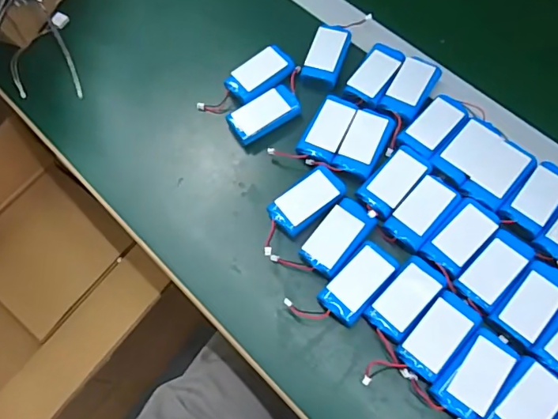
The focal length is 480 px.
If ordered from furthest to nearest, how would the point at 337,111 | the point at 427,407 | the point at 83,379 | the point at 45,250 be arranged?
the point at 45,250, the point at 83,379, the point at 337,111, the point at 427,407

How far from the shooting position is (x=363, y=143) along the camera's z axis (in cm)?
44.0

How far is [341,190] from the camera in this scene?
42.7 cm

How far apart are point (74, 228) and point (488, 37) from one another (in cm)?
70.7

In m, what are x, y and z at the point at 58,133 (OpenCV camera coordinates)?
(-0.224, -0.078, 0.488)

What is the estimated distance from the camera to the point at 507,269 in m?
0.386

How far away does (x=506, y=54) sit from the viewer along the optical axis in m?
0.767

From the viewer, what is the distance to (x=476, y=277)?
386mm

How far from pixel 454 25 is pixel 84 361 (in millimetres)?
749

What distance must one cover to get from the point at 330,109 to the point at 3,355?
1.814 ft

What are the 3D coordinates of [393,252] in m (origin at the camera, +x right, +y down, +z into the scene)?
(0.099, 0.037, 0.413)

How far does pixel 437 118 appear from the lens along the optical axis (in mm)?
444

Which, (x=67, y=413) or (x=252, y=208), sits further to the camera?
(x=67, y=413)

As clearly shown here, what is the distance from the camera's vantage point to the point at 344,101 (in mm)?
456

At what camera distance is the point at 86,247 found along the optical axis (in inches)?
27.37

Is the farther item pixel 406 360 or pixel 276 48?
pixel 276 48

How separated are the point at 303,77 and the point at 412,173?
14.8 cm

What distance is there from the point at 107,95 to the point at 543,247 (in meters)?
0.436

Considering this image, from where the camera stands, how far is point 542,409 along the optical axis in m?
0.344

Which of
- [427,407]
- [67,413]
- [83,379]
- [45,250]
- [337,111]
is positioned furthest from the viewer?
[67,413]

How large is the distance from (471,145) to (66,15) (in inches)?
17.90

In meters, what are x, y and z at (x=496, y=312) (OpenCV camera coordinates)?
(0.172, 0.081, 0.378)
